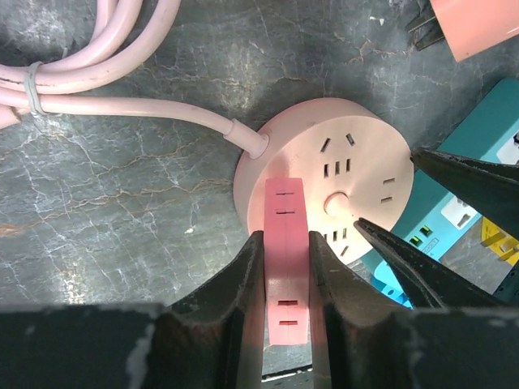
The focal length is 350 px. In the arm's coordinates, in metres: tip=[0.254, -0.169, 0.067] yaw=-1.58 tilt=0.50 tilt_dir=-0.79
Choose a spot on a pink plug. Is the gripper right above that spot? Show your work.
Pink plug: at (287, 255)
Going straight down, the gripper lands at: (264, 203)
Error right in the image: about -0.008 m, ignoring height (the point only appears right of the landing spot because of the viewpoint)
Error up in the image: about 0.010 m, ignoring height (the point only appears below the landing spot because of the viewpoint)
Image right, in the arm's axes = (cos(yaw), sin(yaw)) = (cos(-1.58), sin(-1.58)) = (-0.009, -1.000)
Image up, in the arm's axes = (-sin(yaw), cos(yaw)) = (1.000, -0.009)
Move = error right * image right + error up * image up = -0.008 * (-0.009, -1.000) + 0.010 * (1.000, -0.009) = (0.010, 0.008) m
Target = tip + move = (0.254, -0.169) + (0.010, 0.008) = (0.264, -0.161) m
Distance to move = sqrt(0.010^2 + 0.008^2) = 0.013 m
Lined up (within 0.02 m)? 0.013 < 0.02, so yes
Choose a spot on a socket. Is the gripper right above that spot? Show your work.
Socket: at (335, 147)
Going straight down, the gripper lands at: (264, 203)
Error right in the image: about 0.037 m
Error up in the image: about 0.024 m
Image right, in the arm's axes = (cos(yaw), sin(yaw)) = (cos(-1.58), sin(-1.58)) = (-0.009, -1.000)
Image up, in the arm's axes = (-sin(yaw), cos(yaw)) = (1.000, -0.009)
Move = error right * image right + error up * image up = 0.037 * (-0.009, -1.000) + 0.024 * (1.000, -0.009) = (0.024, -0.037) m
Target = tip + move = (0.254, -0.169) + (0.024, -0.037) = (0.278, -0.206) m
Distance to move = sqrt(0.024^2 + (-0.037)^2) = 0.044 m
Lined up (within 0.02 m)? 0.044 >= 0.02, so no
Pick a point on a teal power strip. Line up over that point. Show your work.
Teal power strip: at (512, 127)
Going straight down, the gripper lands at: (264, 203)
Error right in the image: about 0.157 m
Error up in the image: about 0.019 m
Image right, in the arm's axes = (cos(yaw), sin(yaw)) = (cos(-1.58), sin(-1.58)) = (-0.009, -1.000)
Image up, in the arm's axes = (-sin(yaw), cos(yaw)) = (1.000, -0.009)
Move = error right * image right + error up * image up = 0.157 * (-0.009, -1.000) + 0.019 * (1.000, -0.009) = (0.018, -0.157) m
Target = tip + move = (0.254, -0.169) + (0.018, -0.157) = (0.272, -0.326) m
Distance to move = sqrt(0.018^2 + (-0.157)^2) = 0.158 m
Lined up to begin with (within 0.02 m)? 0.158 >= 0.02, so no
